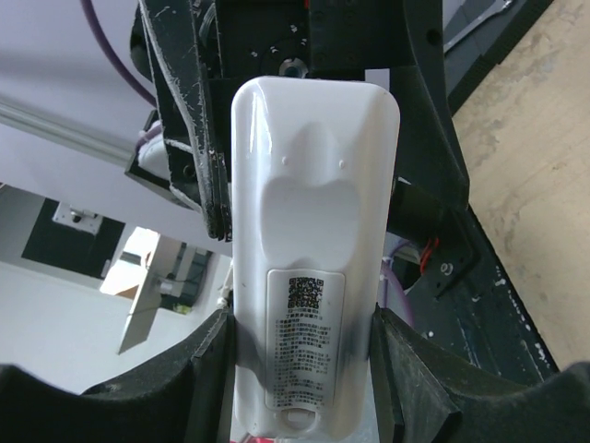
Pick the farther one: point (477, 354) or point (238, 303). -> Point (238, 303)
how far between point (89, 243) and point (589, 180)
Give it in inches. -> 54.0 in
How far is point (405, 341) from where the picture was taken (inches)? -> 4.2 in
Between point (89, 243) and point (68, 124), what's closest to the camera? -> Point (68, 124)
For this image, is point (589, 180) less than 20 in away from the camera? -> Yes
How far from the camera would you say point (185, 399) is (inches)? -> 3.5 in
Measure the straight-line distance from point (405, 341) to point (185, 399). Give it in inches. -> 2.3 in
